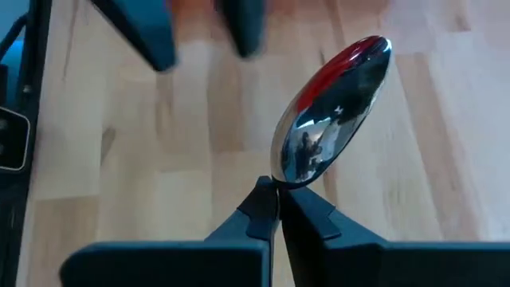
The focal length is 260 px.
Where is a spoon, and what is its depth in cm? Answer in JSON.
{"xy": [333, 108], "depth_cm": 8.0}
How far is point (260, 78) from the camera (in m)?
0.232
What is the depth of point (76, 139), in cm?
21.0
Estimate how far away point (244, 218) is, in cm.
6.8
